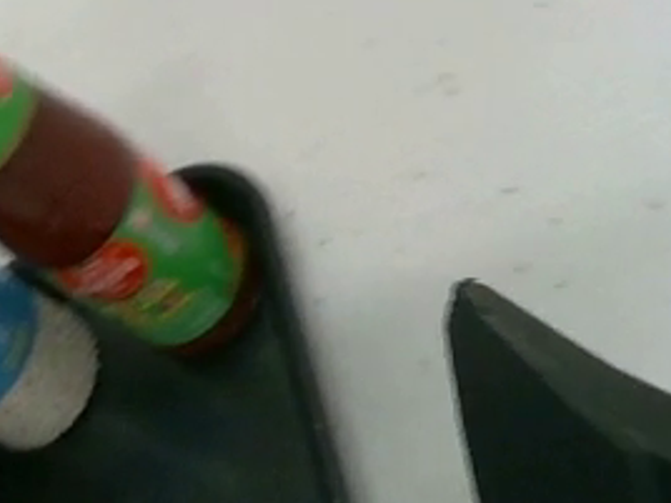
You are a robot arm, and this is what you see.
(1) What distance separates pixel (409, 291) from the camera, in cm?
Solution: 34.3 centimeters from the camera.
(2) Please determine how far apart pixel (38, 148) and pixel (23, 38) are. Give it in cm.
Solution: I'd say 27.3 centimeters.
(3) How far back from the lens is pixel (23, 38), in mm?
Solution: It's 517 millimeters away.
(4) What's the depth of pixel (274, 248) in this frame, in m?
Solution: Looks like 0.347 meters.
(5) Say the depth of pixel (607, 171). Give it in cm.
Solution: Somewhere near 33.0 centimeters.
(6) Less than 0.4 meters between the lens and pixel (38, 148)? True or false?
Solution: true
